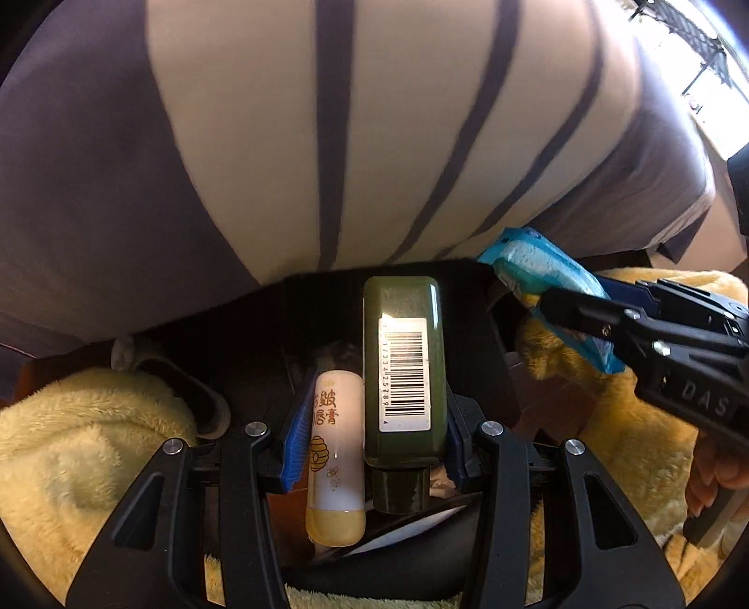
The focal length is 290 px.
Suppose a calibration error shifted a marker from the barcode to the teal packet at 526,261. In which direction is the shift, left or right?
right
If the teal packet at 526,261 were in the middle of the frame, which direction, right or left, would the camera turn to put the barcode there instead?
left
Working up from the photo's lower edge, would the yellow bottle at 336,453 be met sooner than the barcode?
yes
